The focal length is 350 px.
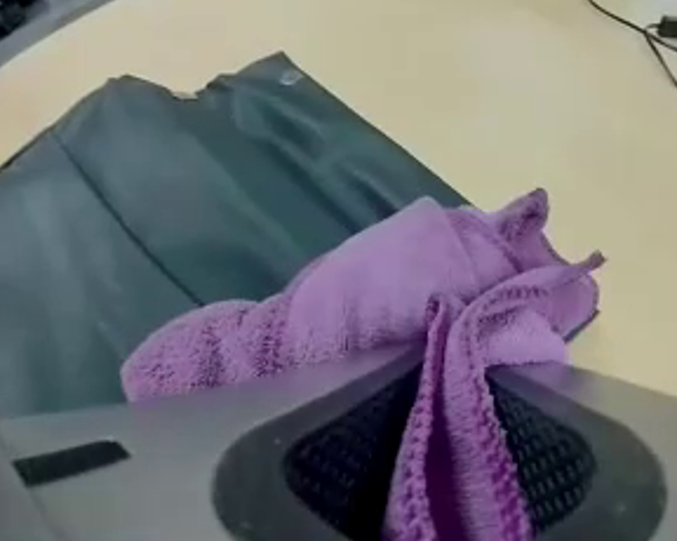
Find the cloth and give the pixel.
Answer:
[342, 309]

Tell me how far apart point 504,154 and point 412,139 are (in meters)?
0.065

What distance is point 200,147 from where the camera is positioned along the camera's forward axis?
226mm

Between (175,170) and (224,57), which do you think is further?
(224,57)

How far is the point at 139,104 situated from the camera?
254 mm

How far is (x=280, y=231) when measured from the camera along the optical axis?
192mm

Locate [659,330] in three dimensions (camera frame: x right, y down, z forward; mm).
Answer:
(165, 43, 144)

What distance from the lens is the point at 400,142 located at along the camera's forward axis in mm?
232

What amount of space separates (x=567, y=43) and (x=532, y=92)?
10.9 centimetres

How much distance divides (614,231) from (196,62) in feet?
1.313

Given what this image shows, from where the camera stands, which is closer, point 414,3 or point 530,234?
point 530,234

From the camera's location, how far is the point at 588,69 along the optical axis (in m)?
0.234

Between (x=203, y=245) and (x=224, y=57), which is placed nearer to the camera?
(x=203, y=245)

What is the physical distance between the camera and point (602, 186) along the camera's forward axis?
186mm

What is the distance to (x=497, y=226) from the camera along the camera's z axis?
122 millimetres

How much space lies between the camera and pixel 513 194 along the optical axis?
7.76 inches

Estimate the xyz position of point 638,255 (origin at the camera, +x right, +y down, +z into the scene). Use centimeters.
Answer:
(17.2, 0.0, 16.3)

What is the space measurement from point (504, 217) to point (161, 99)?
263mm
